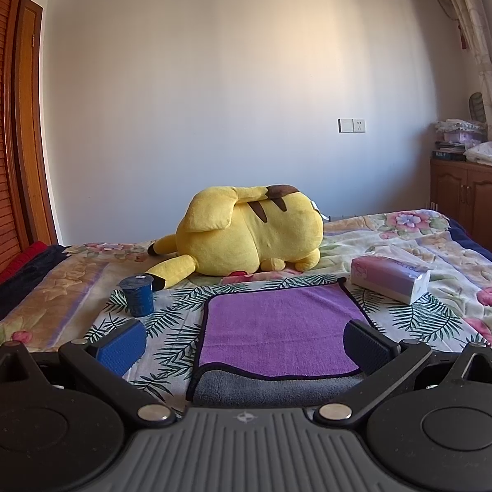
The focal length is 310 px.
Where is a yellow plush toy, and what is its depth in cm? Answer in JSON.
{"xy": [231, 228], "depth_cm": 75.0}
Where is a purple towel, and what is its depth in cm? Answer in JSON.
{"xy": [277, 333], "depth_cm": 48.6}
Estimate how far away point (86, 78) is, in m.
1.480
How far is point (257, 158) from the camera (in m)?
1.720
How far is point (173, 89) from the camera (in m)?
1.560
